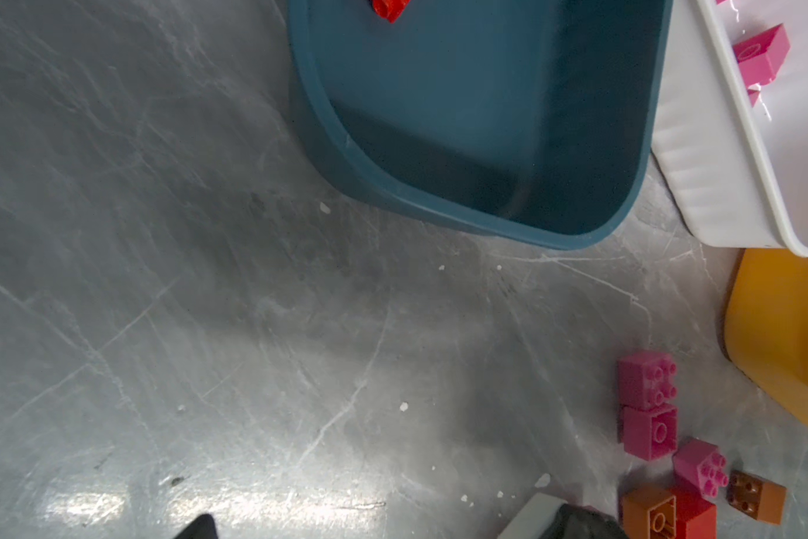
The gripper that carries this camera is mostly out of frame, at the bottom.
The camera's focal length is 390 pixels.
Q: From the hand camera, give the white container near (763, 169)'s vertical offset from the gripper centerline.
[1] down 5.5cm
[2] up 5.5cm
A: [2] up 5.5cm
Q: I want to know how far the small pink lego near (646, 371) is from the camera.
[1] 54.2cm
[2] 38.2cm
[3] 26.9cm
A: [3] 26.9cm
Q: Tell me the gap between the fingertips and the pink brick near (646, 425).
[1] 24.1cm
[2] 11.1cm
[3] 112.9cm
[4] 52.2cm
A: [1] 24.1cm
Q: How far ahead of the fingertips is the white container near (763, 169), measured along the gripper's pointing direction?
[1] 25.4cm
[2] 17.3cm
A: [2] 17.3cm
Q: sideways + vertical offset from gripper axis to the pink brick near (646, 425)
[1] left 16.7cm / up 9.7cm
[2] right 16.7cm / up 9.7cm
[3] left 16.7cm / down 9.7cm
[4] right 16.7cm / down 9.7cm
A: [4] right 16.7cm / down 9.7cm
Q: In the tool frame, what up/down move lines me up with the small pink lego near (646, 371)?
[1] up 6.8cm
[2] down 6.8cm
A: [2] down 6.8cm
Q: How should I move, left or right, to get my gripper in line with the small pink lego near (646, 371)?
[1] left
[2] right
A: [2] right
